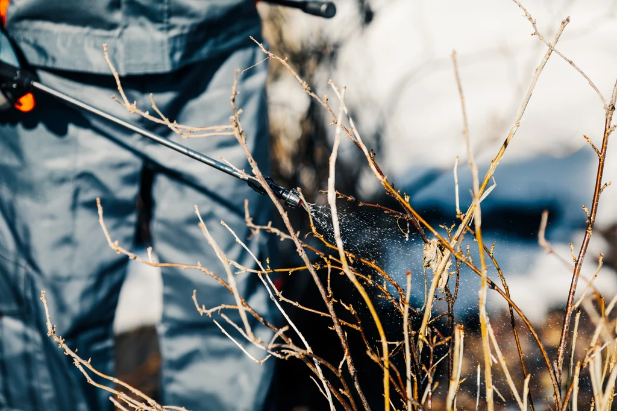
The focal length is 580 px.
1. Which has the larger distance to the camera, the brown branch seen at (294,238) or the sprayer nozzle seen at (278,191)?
I think the sprayer nozzle.
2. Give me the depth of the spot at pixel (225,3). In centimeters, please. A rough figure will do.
94 cm from the camera.
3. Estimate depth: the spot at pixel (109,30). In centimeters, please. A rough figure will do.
Depth: 91 cm.
